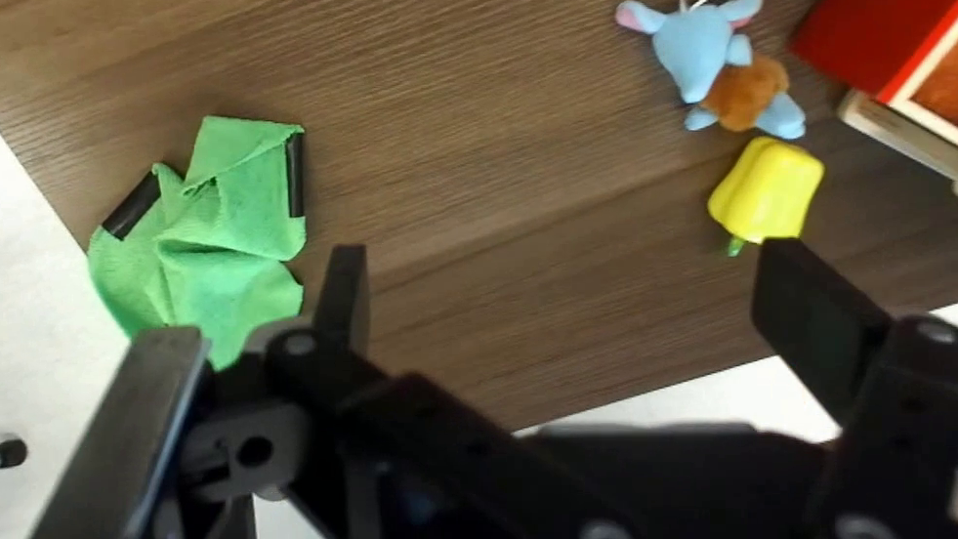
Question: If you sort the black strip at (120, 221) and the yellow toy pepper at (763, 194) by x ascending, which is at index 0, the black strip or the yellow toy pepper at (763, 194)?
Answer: The black strip

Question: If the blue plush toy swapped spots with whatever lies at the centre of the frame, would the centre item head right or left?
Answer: Right

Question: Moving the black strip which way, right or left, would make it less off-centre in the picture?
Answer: Right

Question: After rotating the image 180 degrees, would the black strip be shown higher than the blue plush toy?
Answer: Yes

